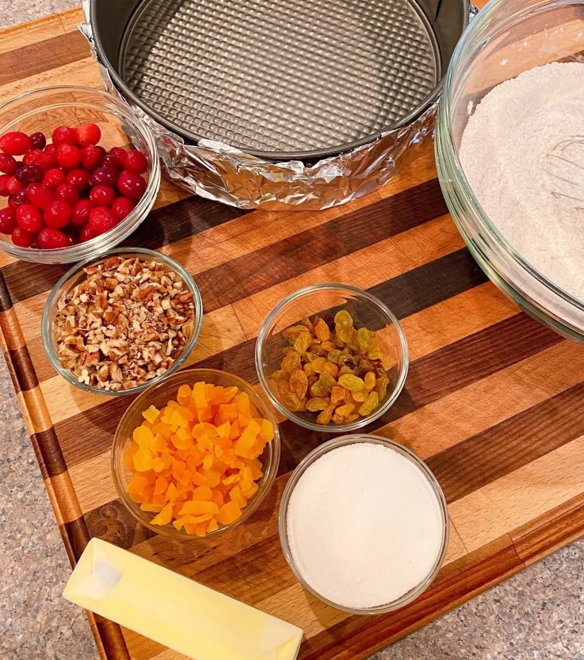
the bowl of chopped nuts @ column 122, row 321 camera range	490 millimetres
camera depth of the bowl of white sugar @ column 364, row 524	464 millimetres
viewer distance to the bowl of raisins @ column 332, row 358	486 millimetres
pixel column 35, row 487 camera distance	555 millimetres
